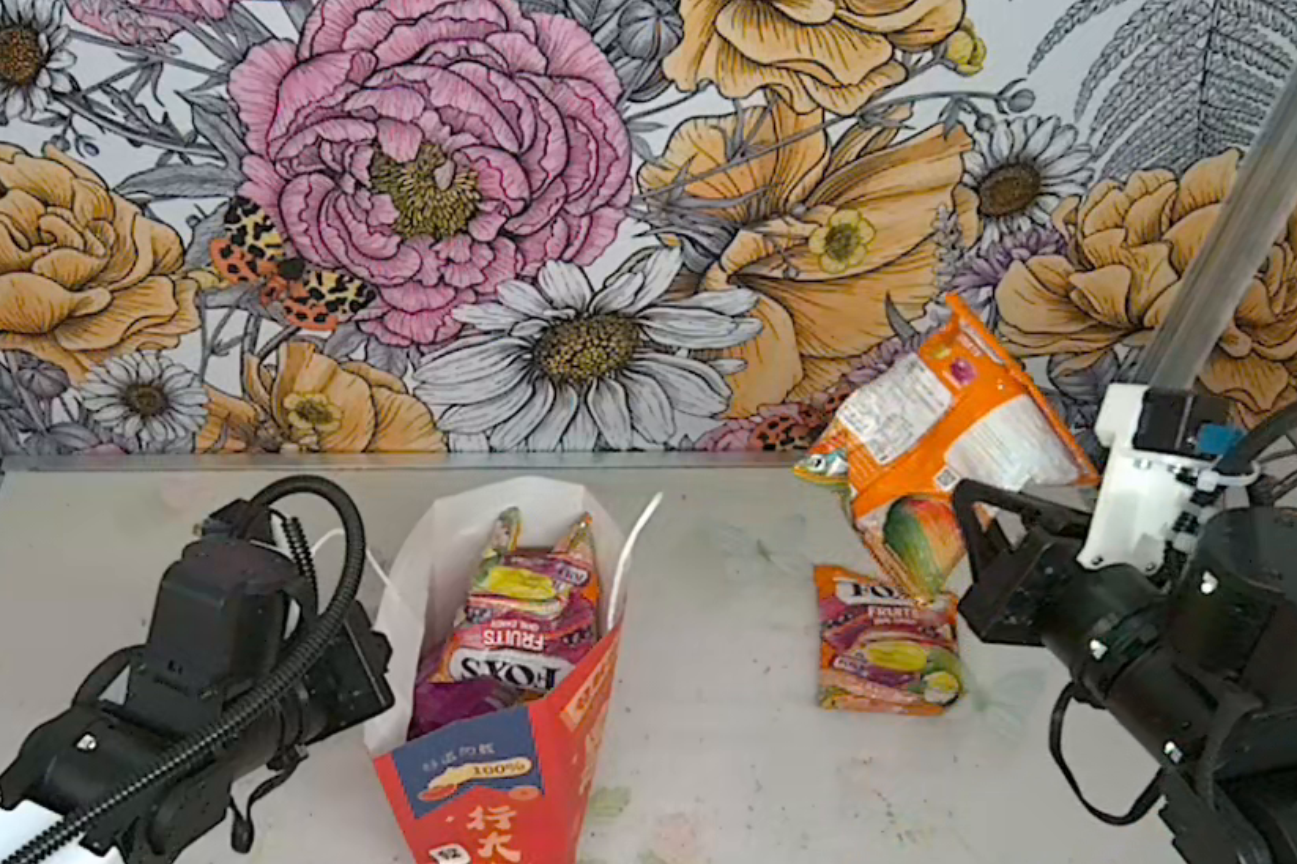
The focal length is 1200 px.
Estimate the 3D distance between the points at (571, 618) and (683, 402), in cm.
45.3
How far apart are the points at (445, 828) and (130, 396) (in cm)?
63.9
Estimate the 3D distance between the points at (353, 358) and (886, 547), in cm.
62.7
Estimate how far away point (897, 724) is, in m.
1.045
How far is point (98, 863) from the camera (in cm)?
50.2
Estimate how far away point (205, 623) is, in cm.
56.3
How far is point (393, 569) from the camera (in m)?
0.810
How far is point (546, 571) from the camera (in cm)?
83.6
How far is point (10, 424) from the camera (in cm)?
124.5
